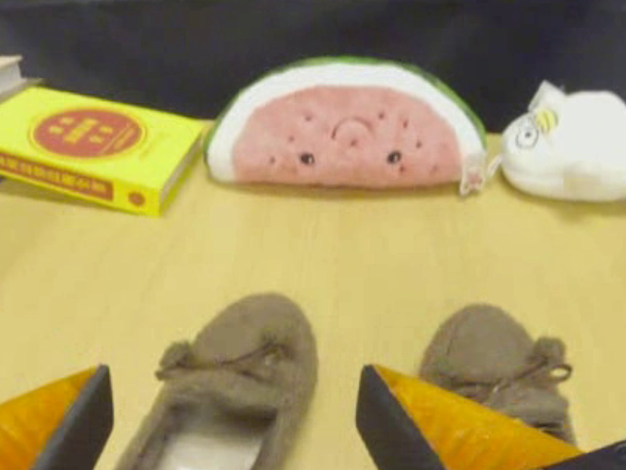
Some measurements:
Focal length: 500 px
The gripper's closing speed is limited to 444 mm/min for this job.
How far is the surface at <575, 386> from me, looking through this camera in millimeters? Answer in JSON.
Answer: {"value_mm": 297}
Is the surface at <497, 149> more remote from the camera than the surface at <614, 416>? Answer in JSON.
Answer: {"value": true}
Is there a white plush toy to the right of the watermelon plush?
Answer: Yes, there is.
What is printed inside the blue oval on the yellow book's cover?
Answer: The oval on the yellow book's cover is red, not blue.
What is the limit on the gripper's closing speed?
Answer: 444 mm/min
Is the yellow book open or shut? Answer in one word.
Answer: Shut
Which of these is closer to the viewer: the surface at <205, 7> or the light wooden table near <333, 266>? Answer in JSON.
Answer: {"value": "light wooden table near <333, 266>"}
